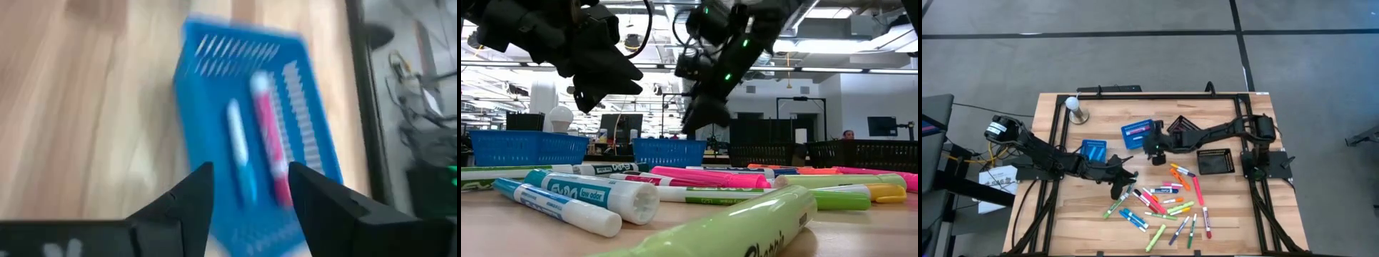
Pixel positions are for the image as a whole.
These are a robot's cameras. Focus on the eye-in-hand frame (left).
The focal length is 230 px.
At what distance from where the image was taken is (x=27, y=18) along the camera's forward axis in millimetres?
143

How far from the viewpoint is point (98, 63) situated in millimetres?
159

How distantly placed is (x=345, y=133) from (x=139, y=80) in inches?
10.21

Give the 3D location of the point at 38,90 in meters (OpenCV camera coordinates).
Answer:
(-0.114, -0.024, 0.138)

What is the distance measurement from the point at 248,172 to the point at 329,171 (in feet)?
0.213

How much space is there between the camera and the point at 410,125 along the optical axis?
2.468 meters

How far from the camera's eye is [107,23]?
168 mm

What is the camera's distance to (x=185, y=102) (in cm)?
16.5

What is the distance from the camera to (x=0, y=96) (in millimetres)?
128

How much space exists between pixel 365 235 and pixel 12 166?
165 mm

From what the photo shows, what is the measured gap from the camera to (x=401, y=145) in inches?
89.83

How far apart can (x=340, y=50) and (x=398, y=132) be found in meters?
2.483

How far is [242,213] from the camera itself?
7.46 inches

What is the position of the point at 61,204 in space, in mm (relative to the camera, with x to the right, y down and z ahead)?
(-96, 43, 131)

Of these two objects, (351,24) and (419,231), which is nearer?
(419,231)

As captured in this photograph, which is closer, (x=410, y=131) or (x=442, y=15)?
(x=410, y=131)
